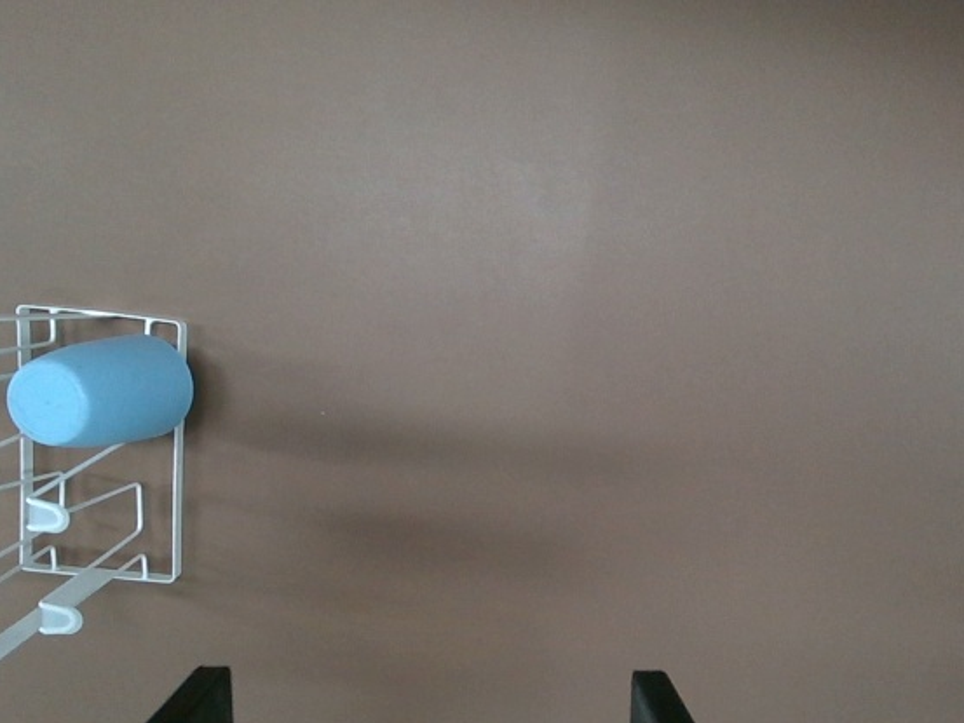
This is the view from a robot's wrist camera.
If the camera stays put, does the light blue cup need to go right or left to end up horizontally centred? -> right
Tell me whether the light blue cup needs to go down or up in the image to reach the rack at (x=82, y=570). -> down
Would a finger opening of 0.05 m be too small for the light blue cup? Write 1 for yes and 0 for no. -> 1
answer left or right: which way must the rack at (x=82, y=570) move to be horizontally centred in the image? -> right
